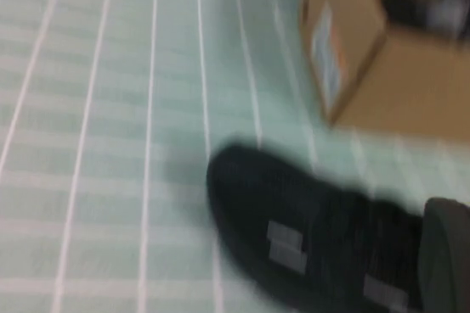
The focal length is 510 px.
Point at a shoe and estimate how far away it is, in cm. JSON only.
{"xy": [331, 251], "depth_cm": 31.0}
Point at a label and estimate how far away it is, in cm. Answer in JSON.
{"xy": [327, 57], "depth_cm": 49.0}
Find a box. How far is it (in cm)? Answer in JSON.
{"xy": [387, 78], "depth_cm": 43.3}
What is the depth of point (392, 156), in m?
0.477
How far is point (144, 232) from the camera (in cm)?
34.1
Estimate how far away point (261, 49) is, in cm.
53.5
